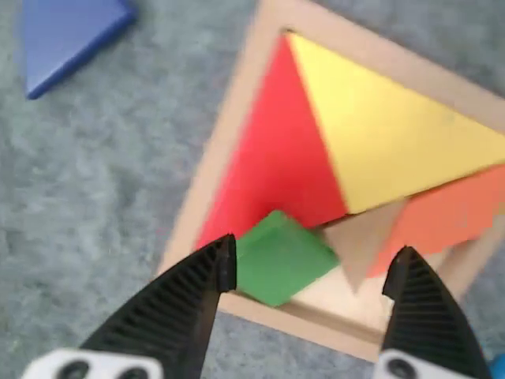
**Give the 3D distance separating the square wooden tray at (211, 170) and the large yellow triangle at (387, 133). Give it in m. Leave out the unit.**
0.065

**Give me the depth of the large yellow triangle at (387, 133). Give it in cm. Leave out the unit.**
12.7

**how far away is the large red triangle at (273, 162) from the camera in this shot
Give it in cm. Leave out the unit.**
13.0

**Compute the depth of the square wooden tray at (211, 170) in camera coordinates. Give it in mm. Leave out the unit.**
131

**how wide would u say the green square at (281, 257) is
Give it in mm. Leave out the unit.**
39

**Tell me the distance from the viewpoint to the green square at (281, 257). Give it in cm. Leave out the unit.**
13.4

